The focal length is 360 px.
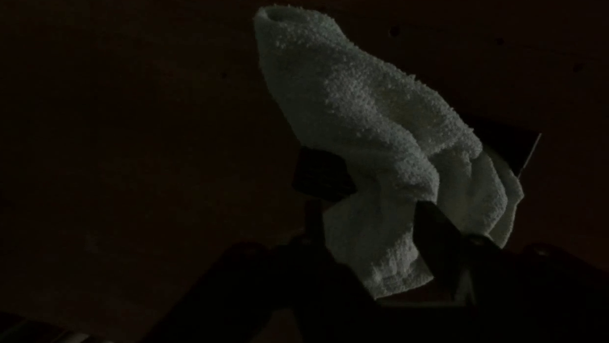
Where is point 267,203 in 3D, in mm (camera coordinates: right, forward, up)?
(-41, 399, -35)

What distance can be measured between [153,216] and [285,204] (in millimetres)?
163

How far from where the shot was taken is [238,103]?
37.0cm

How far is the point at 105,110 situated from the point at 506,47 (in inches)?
15.96

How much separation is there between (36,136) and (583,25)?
56.6 centimetres

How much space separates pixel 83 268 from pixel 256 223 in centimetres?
25.3

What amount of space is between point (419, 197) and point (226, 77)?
254mm

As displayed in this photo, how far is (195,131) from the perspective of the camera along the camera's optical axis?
15.26 inches

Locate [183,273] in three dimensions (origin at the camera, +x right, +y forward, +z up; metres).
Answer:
(-0.150, 0.449, -0.127)

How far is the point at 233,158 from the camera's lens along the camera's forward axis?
0.390 metres

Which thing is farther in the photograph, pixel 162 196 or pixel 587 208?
pixel 162 196

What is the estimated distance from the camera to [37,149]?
0.428m

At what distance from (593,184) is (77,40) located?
0.530 m

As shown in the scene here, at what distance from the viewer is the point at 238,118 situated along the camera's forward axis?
375 millimetres

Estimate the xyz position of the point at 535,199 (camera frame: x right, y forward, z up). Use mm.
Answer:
(223, 350, -27)

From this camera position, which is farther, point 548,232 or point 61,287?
point 61,287

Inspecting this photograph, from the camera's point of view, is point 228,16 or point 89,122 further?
point 89,122

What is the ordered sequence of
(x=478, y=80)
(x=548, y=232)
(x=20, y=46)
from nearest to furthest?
(x=478, y=80), (x=548, y=232), (x=20, y=46)

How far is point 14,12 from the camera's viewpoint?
0.382 meters

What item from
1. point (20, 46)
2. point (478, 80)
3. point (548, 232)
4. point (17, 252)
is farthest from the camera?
point (17, 252)

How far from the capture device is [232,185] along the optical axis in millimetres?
400

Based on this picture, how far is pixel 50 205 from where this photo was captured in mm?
450

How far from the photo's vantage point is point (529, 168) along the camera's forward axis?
34.2cm
